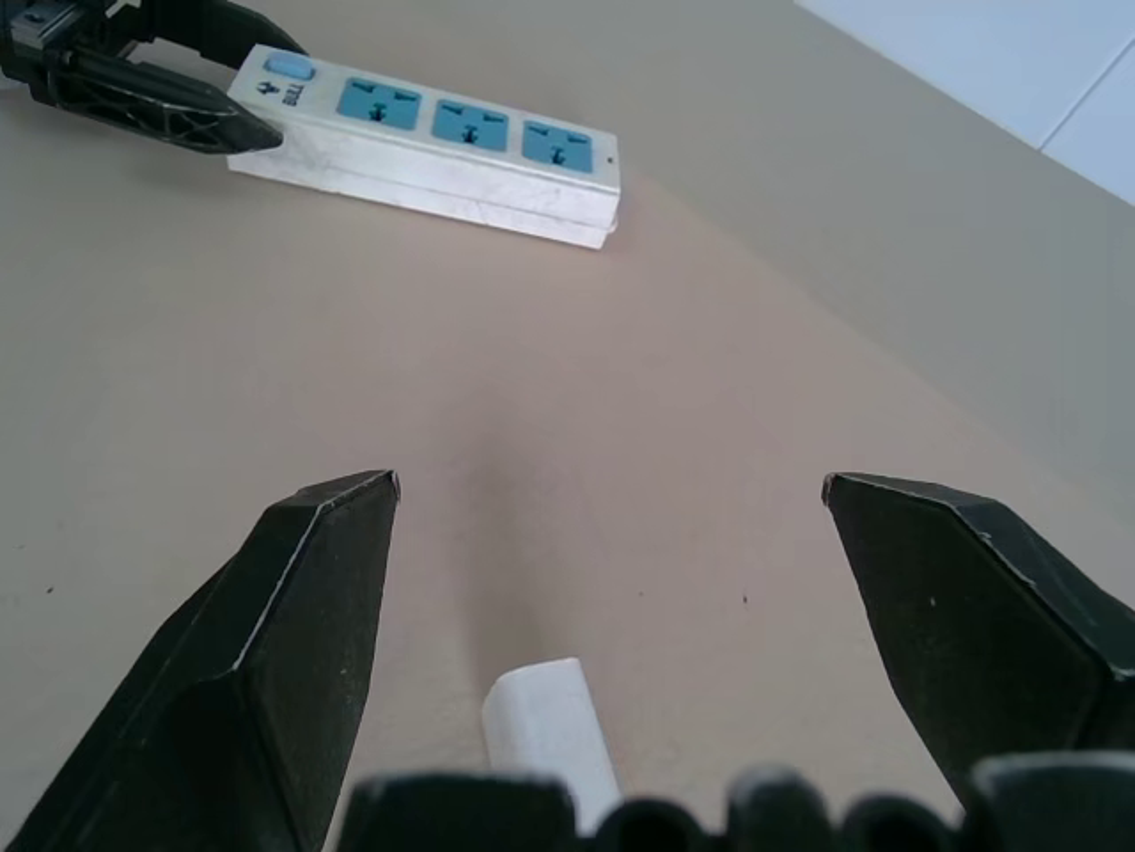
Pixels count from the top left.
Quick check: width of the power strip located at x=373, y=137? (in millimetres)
approximately 58 mm

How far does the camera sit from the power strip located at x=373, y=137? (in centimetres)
approximately 29.7 cm

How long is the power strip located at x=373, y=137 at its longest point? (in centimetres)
approximately 16.3 cm

